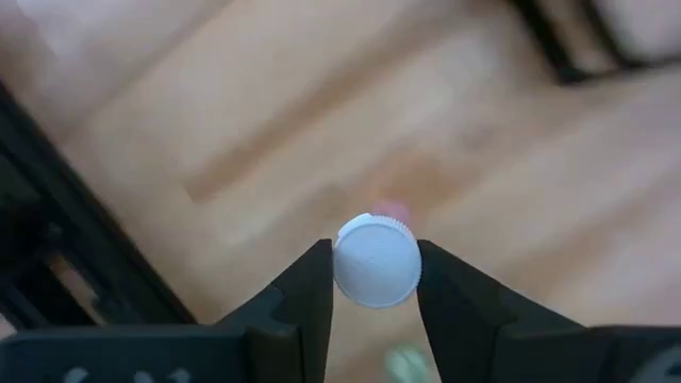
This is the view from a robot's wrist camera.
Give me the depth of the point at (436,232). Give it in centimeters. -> 17.7
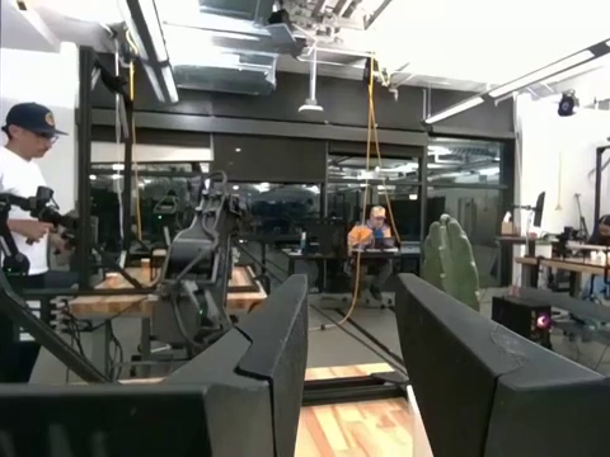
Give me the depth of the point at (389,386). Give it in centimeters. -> 81.7
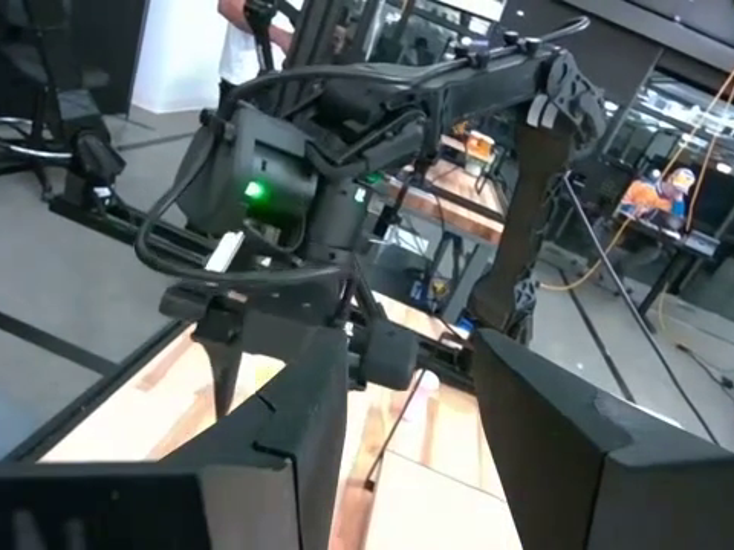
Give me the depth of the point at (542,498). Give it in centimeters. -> 7.8
